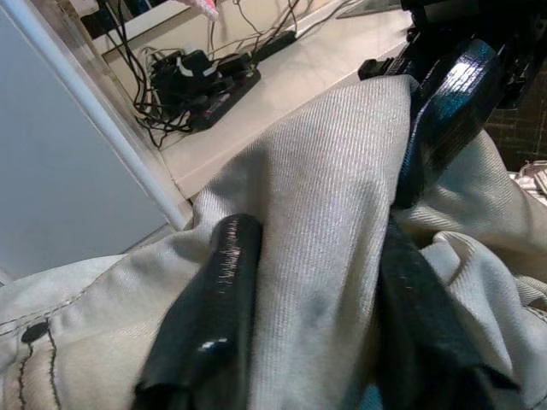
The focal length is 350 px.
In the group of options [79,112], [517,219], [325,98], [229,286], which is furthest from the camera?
[79,112]

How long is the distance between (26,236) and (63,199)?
1.52 inches

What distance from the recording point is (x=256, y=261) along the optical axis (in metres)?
0.07

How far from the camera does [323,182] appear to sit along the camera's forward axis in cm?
7.6

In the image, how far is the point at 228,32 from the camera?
0.92m

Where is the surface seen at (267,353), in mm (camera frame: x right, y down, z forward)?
(-2, 28, 66)

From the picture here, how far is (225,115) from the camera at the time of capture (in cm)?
69.9

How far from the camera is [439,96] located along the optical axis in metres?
0.10

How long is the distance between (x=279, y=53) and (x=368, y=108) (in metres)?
0.85

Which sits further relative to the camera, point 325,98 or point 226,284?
point 325,98

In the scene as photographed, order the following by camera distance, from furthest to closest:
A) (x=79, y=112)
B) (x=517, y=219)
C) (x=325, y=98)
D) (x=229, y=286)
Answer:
1. (x=79, y=112)
2. (x=517, y=219)
3. (x=325, y=98)
4. (x=229, y=286)

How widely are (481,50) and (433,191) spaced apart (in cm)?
4.6

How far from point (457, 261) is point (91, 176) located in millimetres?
263

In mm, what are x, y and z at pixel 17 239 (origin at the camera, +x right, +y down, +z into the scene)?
(-196, 26, 260)

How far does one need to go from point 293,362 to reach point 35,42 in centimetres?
26.7

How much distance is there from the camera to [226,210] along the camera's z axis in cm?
11.1

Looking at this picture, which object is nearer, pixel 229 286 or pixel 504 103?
pixel 229 286

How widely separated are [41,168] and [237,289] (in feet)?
0.83

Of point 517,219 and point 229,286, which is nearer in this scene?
point 229,286

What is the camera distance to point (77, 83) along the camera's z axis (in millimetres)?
246

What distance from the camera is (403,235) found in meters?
0.08

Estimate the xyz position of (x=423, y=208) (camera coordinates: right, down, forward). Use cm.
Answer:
(4.9, 0.1, 11.5)

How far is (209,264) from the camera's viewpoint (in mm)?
70
